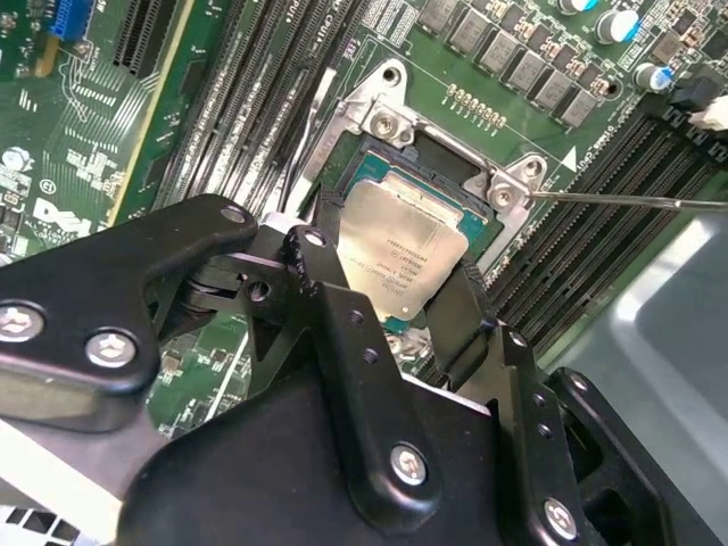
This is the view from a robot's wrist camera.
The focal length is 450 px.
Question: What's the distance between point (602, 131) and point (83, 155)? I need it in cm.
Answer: 17.2 cm

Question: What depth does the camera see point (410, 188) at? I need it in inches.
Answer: 5.7 in

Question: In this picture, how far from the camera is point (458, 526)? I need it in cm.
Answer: 6.6 cm

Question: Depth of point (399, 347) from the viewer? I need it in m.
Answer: 0.181 m

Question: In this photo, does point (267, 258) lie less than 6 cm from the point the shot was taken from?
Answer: No

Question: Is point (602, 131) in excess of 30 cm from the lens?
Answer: No

